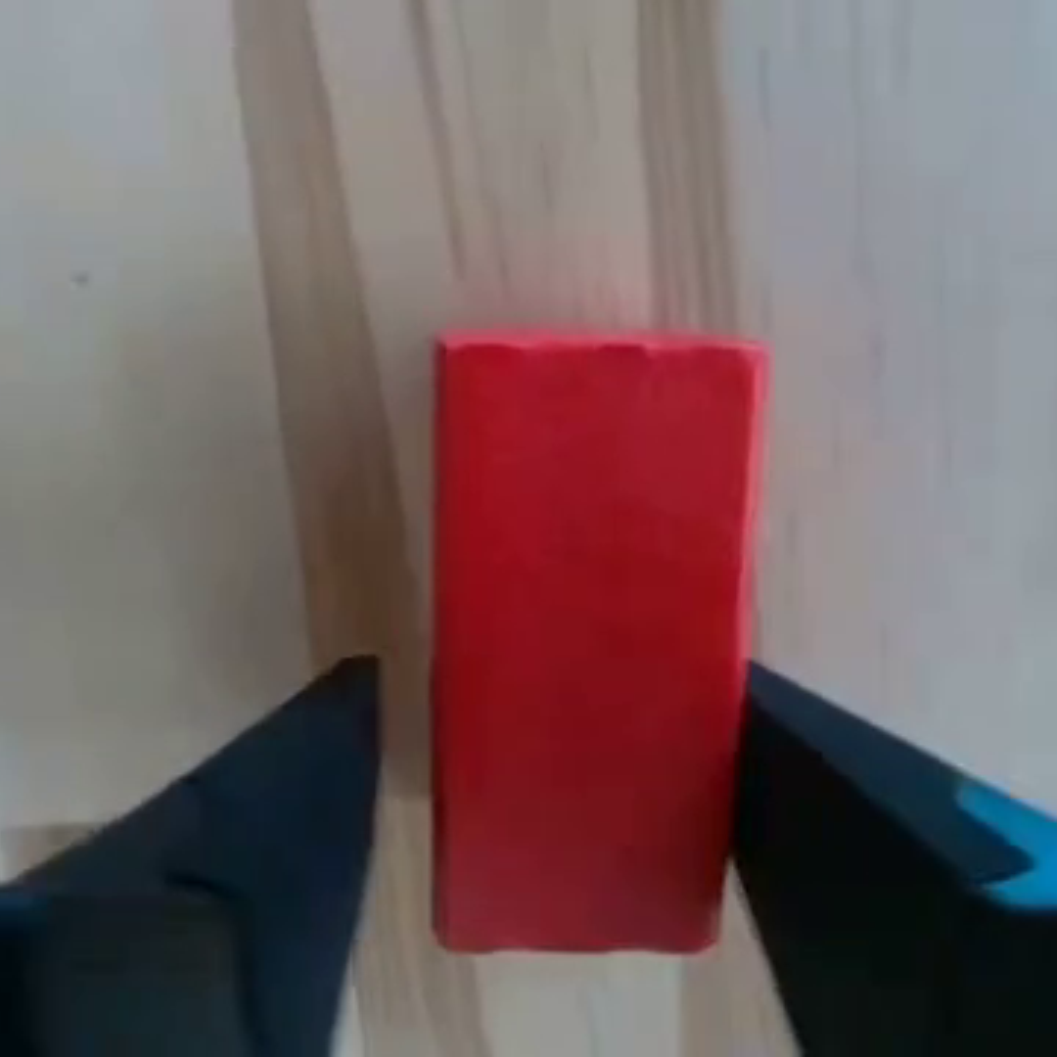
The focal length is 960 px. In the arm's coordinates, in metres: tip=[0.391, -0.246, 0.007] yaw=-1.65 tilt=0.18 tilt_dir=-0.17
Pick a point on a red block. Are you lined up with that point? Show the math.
Red block: pixel (594, 647)
Spot straight below the gripper: (558, 690)
Error right in the picture ≈ 0.001 m
Error up in the picture ≈ 0.011 m
Picture right, in the arm's axes = (cos(yaw), sin(yaw)) = (cos(-1.65), sin(-1.65)) = (-0.079, -0.997)
Picture up, in the arm's axes = (-sin(yaw), cos(yaw)) = (0.997, -0.079)
Move = error right × picture right + error up × picture up = 0.001 × (-0.079, -0.997) + 0.011 × (0.997, -0.079) = (0.011, -0.002) m
New position = tip + move = (0.391, -0.246) + (0.011, -0.002) = (0.402, -0.248) m
Length of the move = √(0.011² + (-0.002)²) = 0.011 m
Lined up (within 0.02 m)? 0.011 < 0.02, so yes
